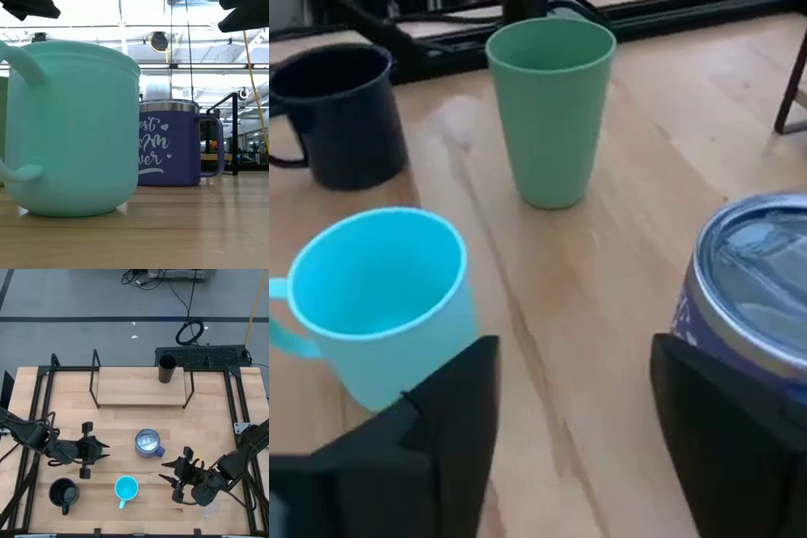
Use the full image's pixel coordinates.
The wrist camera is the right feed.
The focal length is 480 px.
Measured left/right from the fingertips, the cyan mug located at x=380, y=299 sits 10 cm to the left.
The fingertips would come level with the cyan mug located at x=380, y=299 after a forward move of 17 cm.
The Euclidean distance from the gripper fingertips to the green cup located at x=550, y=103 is 23 cm.
